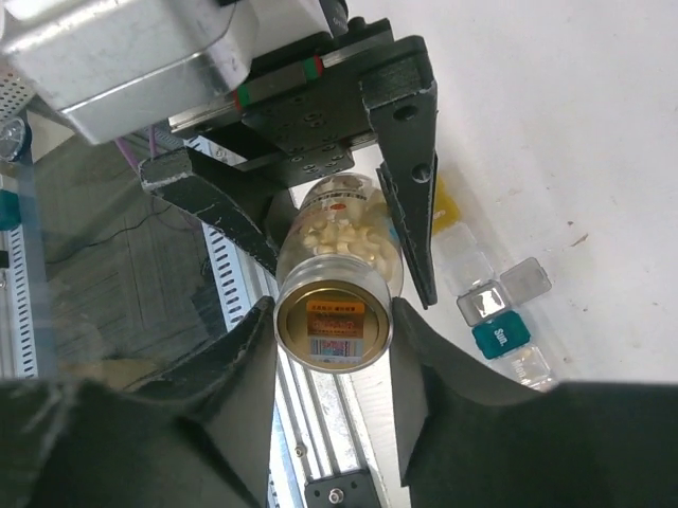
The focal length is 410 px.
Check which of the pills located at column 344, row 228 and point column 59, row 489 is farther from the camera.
the pills located at column 344, row 228
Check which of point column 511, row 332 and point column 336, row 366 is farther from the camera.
point column 511, row 332
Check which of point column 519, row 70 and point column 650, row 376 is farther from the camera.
point column 519, row 70
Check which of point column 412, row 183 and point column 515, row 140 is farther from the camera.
point column 515, row 140
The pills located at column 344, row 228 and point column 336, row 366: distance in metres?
about 0.052 m
